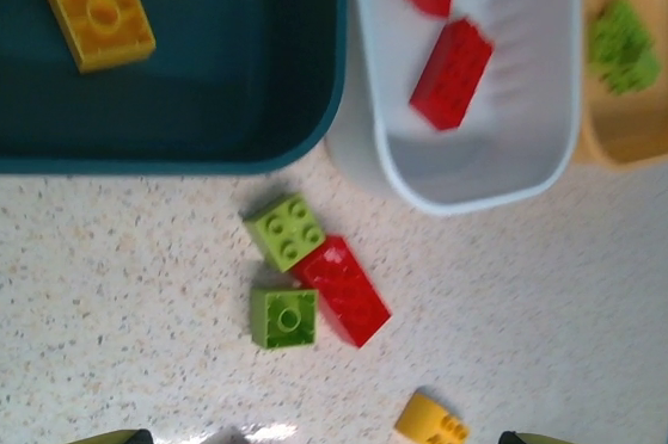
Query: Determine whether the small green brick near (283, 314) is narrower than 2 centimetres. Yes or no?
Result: No.
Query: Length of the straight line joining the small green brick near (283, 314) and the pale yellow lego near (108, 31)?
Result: Around 15.4 centimetres.
